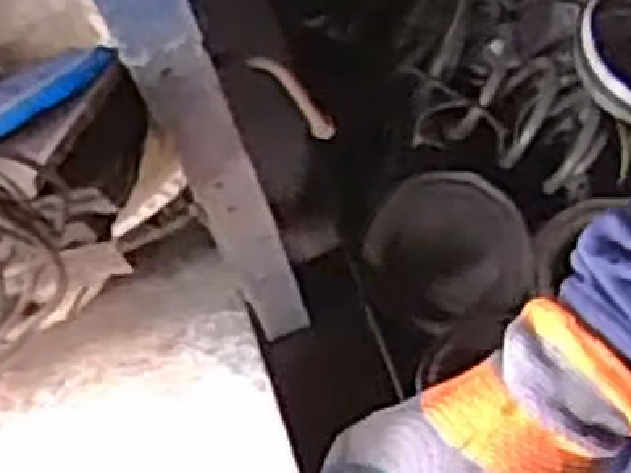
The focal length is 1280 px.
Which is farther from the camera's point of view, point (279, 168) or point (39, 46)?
point (279, 168)

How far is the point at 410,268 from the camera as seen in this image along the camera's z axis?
153.9 cm

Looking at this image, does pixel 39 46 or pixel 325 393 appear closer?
pixel 39 46

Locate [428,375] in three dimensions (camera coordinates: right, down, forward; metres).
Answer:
(0.133, 0.164, 1.501)

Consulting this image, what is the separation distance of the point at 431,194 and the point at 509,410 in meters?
1.055

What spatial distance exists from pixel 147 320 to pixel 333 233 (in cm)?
26.3

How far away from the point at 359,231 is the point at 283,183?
12.1cm

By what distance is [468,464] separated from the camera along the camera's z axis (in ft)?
1.545

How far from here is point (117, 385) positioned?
146.1 cm

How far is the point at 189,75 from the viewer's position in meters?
0.852

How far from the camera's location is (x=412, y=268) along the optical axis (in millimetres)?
1538

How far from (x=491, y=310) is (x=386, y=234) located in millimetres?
155

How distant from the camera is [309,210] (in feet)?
5.348

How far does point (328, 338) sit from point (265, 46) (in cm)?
39.5

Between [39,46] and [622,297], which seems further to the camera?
[39,46]

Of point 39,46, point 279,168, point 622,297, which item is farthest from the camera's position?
point 279,168

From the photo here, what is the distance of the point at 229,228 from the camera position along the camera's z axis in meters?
1.119

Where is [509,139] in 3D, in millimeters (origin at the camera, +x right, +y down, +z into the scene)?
(234, -117, 1530)

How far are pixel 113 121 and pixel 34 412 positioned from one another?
1.454ft

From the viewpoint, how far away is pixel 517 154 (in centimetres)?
153.2

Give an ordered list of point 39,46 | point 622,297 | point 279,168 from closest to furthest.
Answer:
point 622,297 → point 39,46 → point 279,168

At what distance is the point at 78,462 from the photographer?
1416 mm

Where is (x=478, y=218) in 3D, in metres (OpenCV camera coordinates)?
(0.194, -0.021, 1.510)
